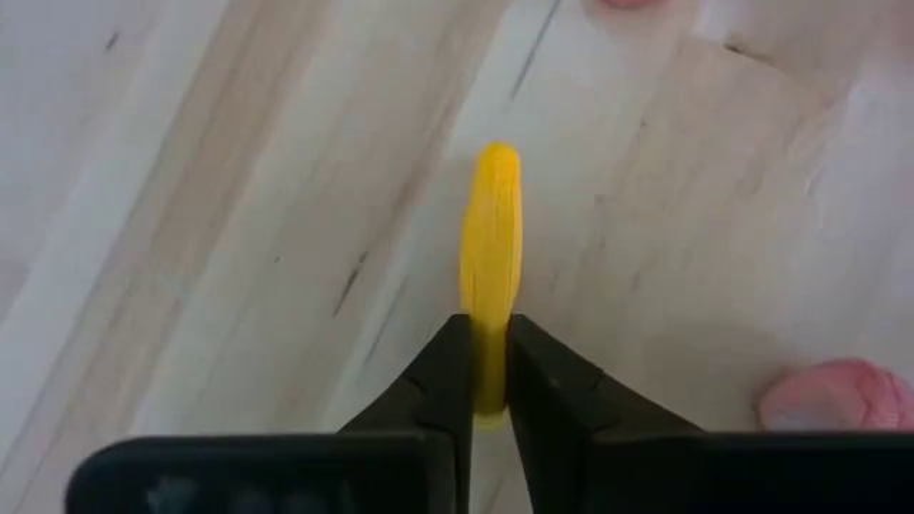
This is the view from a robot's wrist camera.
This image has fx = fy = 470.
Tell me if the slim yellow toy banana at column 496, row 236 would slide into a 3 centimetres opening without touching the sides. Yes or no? yes
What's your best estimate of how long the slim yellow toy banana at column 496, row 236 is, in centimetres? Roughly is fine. around 6 centimetres
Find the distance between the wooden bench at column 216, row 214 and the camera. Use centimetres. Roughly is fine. around 12 centimetres
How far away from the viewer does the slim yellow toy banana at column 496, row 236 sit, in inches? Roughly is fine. around 4 inches
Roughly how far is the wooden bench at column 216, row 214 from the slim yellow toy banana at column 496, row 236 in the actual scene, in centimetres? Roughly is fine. around 7 centimetres
